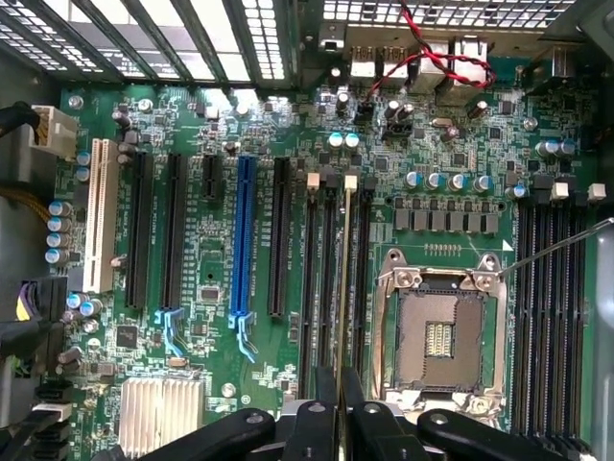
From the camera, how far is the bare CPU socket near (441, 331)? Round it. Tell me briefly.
The bare CPU socket near (441, 331) appears at a camera distance of 9 in.

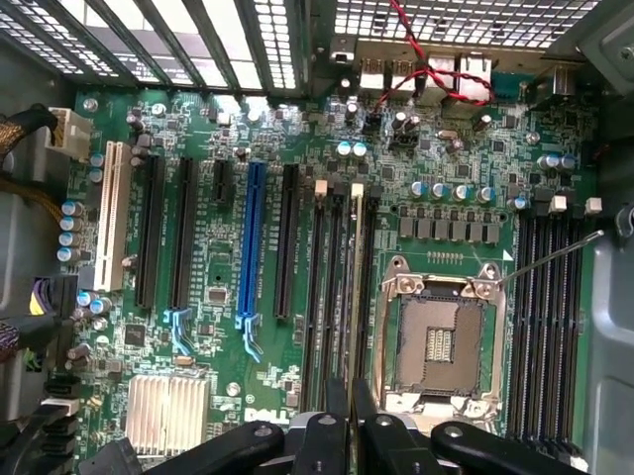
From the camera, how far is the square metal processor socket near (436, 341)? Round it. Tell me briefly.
The square metal processor socket near (436, 341) appears at a camera distance of 9 in.

